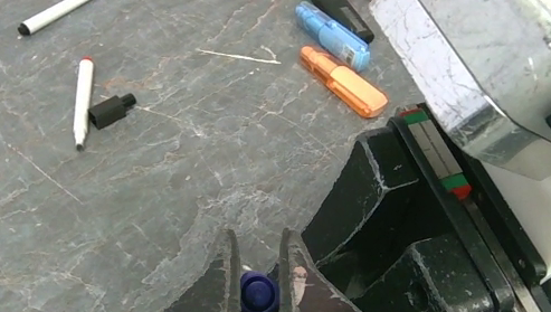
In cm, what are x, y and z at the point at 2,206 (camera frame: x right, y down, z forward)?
(-16.6, 3.1, 28.9)

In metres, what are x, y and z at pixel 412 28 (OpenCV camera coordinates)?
(0.025, -0.023, 0.090)

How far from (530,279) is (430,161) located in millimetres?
38

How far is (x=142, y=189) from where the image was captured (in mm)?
310

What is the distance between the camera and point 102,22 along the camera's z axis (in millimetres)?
405

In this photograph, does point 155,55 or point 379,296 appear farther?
point 155,55

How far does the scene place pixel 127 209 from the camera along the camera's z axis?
299mm

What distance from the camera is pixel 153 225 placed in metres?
0.295

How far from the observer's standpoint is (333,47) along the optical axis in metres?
0.407

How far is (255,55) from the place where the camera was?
40.5 centimetres

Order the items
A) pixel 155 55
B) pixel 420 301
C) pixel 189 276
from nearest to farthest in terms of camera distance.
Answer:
pixel 420 301 → pixel 189 276 → pixel 155 55

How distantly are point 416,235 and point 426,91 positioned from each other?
0.062 meters

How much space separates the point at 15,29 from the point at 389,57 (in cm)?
31.0

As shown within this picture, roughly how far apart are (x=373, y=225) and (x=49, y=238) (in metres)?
0.215

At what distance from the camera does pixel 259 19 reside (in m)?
0.437

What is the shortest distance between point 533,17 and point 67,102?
1.086 feet

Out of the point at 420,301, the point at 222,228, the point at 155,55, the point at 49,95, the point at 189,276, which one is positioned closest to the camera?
the point at 420,301

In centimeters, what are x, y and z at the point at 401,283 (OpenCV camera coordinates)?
(3.2, 3.3, 12.3)

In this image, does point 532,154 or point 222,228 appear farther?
point 222,228

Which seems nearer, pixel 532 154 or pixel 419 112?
pixel 532 154

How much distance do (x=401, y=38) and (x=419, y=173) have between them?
49 mm

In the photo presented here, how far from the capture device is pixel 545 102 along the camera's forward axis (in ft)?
0.249

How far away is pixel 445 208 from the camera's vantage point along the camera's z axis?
0.122m
